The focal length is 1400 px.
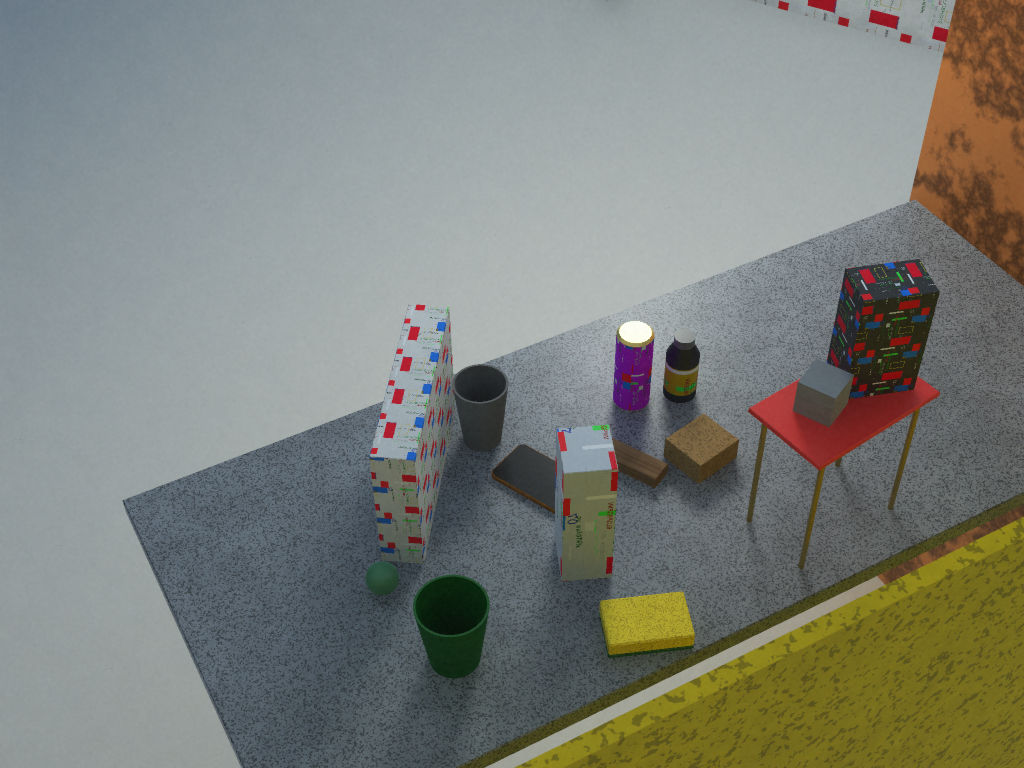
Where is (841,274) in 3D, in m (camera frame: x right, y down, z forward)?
(0.526, -0.175, 2.231)

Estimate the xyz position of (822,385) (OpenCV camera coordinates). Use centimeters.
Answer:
(37.2, 0.2, 167.2)

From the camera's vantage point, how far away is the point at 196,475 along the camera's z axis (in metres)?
1.940

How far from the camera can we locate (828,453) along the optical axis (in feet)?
5.446

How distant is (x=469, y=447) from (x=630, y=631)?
15.49 inches

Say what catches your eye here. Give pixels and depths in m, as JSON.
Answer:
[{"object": "sponge", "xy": [646, 624], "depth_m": 1.717}]

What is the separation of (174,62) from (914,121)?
226.5 cm

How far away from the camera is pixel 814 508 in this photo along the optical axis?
172.6 cm

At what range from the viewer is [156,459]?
316.3 centimetres

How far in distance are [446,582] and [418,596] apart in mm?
42

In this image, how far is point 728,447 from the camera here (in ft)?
6.285

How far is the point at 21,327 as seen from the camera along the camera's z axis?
3.490 meters

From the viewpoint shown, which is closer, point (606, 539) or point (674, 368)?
point (606, 539)

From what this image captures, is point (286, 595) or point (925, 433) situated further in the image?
point (925, 433)

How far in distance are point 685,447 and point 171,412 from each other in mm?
1705

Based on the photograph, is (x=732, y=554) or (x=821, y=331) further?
(x=821, y=331)

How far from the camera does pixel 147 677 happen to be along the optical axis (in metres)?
2.747

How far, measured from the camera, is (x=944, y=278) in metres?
2.221
